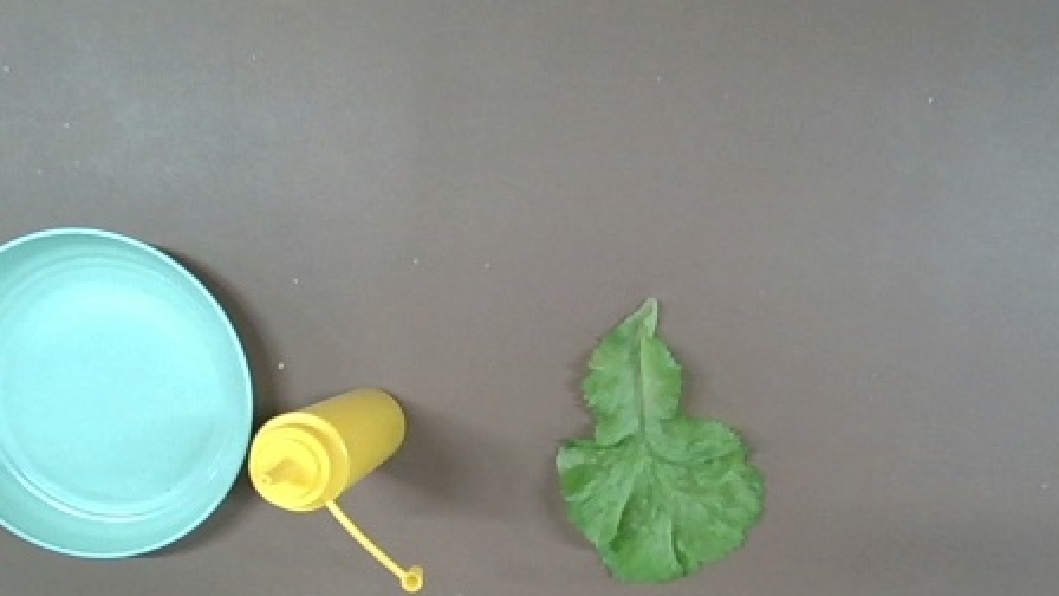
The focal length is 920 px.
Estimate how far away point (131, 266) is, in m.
0.545
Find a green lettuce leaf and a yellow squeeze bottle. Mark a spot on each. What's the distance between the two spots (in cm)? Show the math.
Green lettuce leaf: pixel (665, 486), depth ≈ 56.0 cm
Yellow squeeze bottle: pixel (313, 450), depth ≈ 41.7 cm
Gap across the image ≈ 17.6 cm
Depth gap = 56.0 − 41.7 = 14.3 cm
Distance = √(gap across the image² + depth gap²) = √(17.6² + 14.3²) = 22.7 cm
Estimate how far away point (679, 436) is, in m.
0.552
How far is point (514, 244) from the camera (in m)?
0.549
